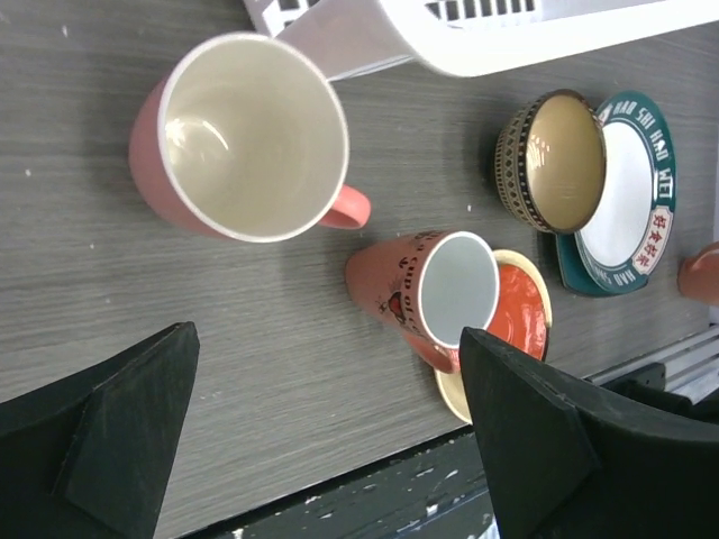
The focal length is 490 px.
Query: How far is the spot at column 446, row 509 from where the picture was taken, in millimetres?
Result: 424 mm
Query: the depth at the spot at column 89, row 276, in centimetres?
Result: 24.6 cm
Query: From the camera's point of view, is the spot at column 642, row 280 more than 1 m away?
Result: no
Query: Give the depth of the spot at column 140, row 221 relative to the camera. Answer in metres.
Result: 0.259 m
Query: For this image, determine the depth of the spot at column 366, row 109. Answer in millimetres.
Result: 343 mm
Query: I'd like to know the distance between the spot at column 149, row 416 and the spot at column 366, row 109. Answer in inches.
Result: 11.1 in
